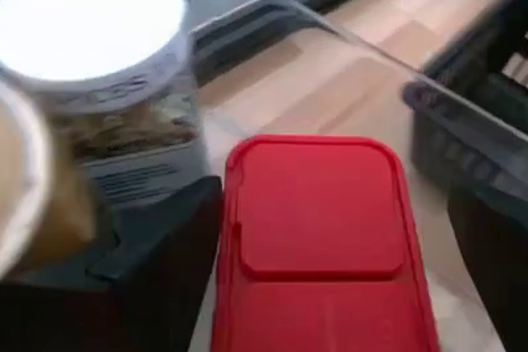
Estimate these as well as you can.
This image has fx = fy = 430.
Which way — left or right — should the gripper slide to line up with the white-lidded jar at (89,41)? left
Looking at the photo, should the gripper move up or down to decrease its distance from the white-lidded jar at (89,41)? up
